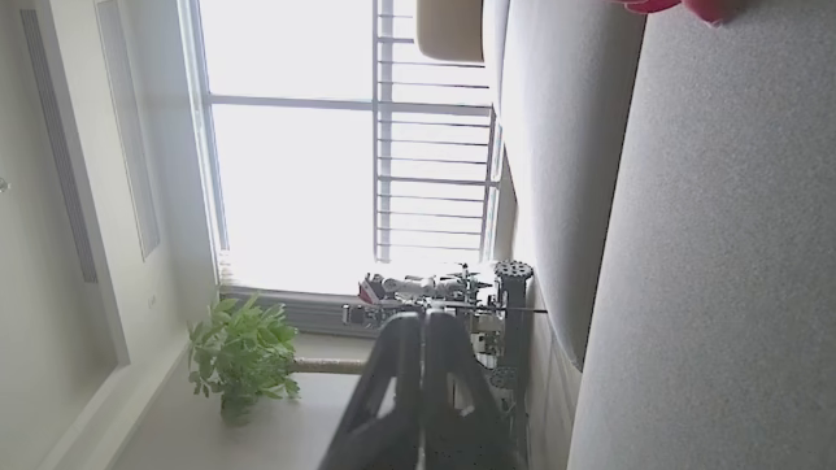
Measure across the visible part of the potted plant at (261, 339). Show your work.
Actual size ≈ 69.0 cm
Edge pixels: (244, 299), (287, 397)
Size in the image = √((287 - 244)² + (397 - 299)²) = 107 px
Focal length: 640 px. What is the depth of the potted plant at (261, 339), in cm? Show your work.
Depth = focal length × actual size / size in the image = 640 × 69.0 / 107 = 412.7 cm
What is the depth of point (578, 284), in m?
0.748
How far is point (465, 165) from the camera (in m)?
4.318
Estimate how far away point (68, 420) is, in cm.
356.7
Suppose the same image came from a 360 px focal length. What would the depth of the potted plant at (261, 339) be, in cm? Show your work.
Depth = focal length × actual size / size in the image = 360 × 69.0 / 107 = 232.1 cm
